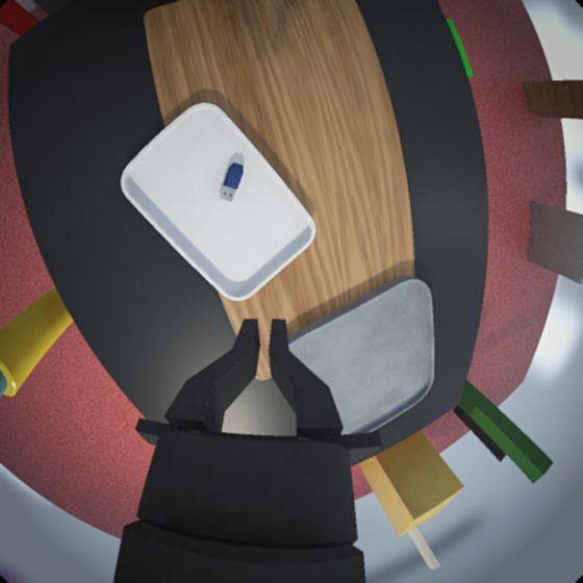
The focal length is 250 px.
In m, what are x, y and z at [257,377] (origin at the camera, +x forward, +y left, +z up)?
(0.302, 0.042, -0.107)

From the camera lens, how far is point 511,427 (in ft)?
3.797

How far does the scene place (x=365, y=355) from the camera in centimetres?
33.3

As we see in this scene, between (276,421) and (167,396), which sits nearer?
(167,396)

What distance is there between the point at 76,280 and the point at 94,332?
6.4 cm

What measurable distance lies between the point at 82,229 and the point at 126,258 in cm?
5.9

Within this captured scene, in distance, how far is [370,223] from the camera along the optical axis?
26.3 cm

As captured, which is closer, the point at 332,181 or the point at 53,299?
the point at 332,181

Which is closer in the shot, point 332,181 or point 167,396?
point 332,181

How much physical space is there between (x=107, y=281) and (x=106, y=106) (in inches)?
6.96

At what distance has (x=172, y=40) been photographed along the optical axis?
0.445 ft

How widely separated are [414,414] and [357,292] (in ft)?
1.209

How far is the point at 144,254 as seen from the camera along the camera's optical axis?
21.4 cm

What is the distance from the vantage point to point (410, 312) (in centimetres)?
32.7

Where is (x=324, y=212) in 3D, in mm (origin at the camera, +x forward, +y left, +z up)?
(246, -33, 79)

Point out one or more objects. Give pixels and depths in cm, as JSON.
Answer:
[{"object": "USB stick", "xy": [231, 181], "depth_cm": 20.2}, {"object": "tray", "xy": [208, 221], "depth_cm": 21.7}]

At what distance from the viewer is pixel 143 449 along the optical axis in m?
1.493

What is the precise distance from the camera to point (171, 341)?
255 millimetres
